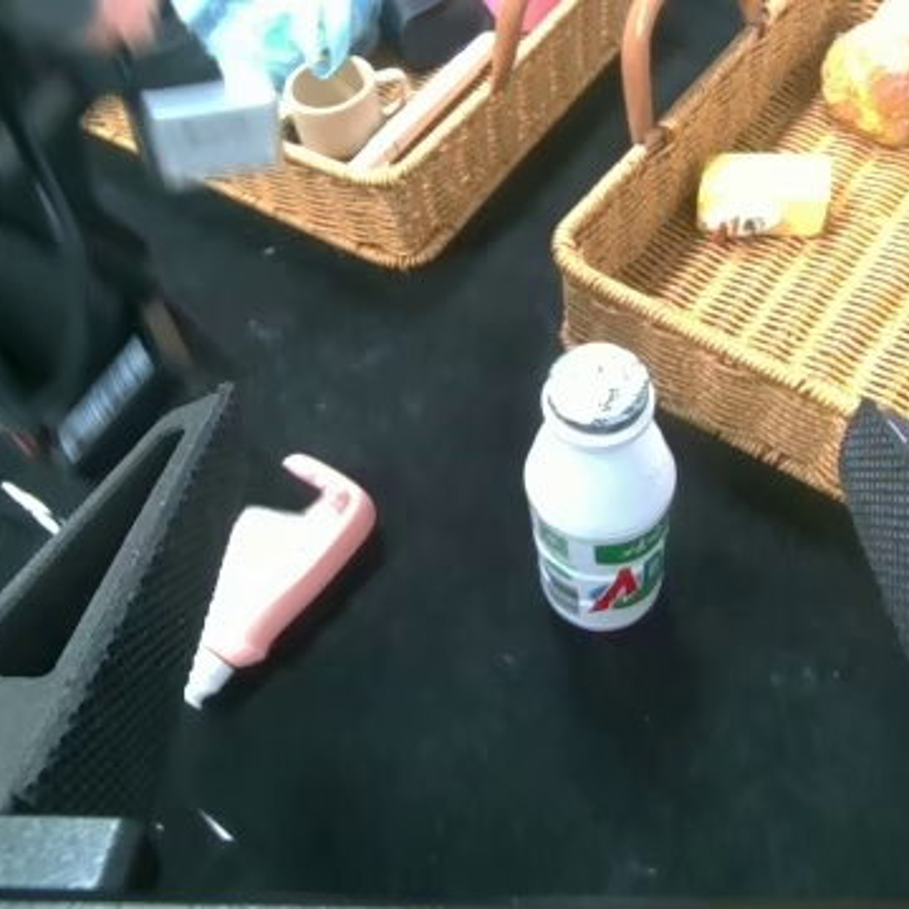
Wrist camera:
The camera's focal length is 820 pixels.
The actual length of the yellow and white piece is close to 2.6in.
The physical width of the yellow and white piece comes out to 1.6in.
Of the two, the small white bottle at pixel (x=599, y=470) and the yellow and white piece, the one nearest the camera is the small white bottle.
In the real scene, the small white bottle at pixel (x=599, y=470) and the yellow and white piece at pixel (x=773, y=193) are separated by 9.6in, point to point.
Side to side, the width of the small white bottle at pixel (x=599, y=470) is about 1.9in.
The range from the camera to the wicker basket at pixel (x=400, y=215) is 17.5in.
